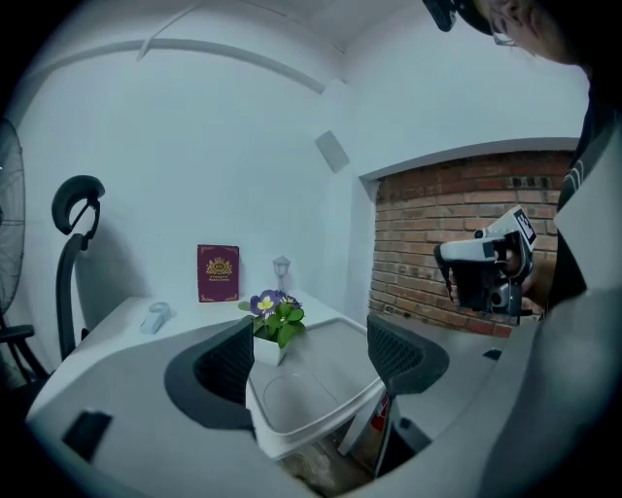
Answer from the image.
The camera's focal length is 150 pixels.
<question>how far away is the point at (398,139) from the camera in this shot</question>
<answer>54.0 cm</answer>
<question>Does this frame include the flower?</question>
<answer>yes</answer>
